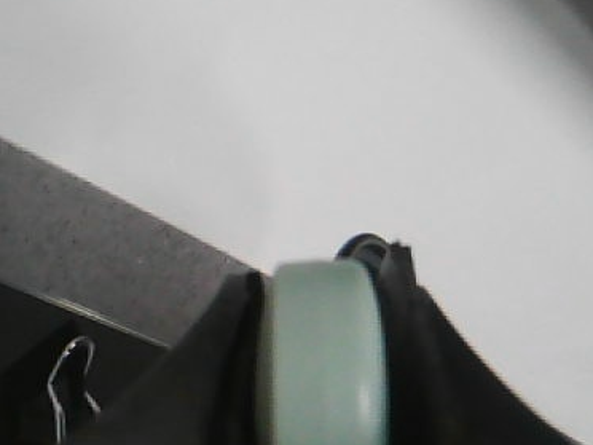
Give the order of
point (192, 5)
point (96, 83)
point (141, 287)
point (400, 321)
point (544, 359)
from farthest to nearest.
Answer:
1. point (544, 359)
2. point (141, 287)
3. point (96, 83)
4. point (192, 5)
5. point (400, 321)

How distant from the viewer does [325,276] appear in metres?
0.11

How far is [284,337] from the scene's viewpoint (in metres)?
0.10

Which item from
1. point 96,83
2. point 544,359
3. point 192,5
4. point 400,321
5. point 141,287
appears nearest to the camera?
point 400,321

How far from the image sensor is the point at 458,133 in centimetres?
49.9

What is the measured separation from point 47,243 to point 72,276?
0.077ft

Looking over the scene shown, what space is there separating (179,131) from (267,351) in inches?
15.41

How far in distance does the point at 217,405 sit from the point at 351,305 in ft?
0.09

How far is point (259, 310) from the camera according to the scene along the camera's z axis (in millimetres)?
116

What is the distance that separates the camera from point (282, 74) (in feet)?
1.48

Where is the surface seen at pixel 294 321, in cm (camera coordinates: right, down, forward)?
(0.0, 1.2, 10.1)

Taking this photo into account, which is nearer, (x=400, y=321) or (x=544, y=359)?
(x=400, y=321)

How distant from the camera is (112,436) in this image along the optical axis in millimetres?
76

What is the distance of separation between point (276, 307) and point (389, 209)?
1.483 feet

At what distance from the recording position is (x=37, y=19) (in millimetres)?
409

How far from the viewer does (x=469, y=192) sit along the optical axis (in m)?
0.54

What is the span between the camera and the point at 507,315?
66.3cm

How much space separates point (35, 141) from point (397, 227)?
0.25m

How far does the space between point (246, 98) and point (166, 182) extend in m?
0.09

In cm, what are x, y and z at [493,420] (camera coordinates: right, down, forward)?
(2.0, 2.0, 8.1)

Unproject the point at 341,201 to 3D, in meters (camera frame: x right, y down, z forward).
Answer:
(0.031, -0.014, 0.539)

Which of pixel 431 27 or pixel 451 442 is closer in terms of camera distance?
pixel 451 442
